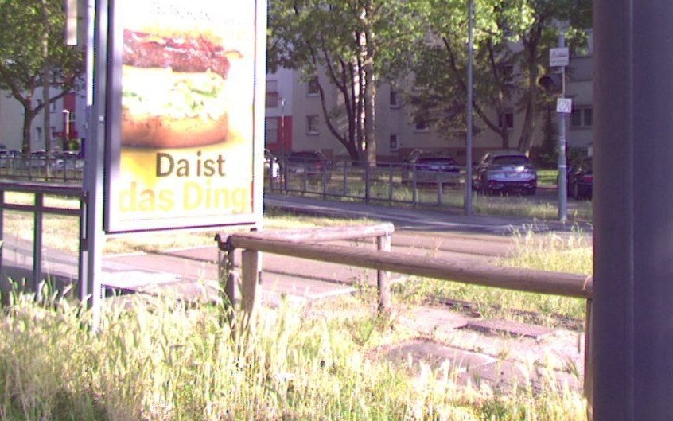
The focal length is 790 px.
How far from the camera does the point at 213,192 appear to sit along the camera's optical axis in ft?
19.6

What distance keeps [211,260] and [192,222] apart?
4.42 meters

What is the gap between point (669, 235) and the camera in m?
12.4

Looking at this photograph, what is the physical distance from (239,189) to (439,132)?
4032 cm

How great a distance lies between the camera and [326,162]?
63.4 ft

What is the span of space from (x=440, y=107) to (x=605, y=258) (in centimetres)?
3712

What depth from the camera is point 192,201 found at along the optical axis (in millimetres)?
5883

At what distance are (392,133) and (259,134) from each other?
4710cm

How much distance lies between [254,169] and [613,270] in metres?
4.46

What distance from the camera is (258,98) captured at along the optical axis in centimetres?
623

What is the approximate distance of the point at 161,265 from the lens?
971 cm

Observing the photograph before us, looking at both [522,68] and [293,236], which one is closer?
[293,236]

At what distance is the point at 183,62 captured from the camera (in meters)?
5.76

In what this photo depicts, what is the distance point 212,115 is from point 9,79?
5796 centimetres

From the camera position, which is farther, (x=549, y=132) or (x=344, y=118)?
(x=344, y=118)

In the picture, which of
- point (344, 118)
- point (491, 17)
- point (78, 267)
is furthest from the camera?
point (344, 118)

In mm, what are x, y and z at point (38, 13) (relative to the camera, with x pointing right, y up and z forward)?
(-13896, 8949, 36968)

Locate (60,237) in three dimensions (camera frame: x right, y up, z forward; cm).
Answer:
(-421, -37, 1237)

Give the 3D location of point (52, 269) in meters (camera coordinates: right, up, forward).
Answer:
(-3.19, -0.62, 9.15)

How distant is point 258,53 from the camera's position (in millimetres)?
6171

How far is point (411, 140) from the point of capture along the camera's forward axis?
52.9m

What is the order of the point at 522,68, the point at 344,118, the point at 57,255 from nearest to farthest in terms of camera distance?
the point at 57,255
the point at 522,68
the point at 344,118

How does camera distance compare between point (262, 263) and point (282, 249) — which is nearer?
point (262, 263)
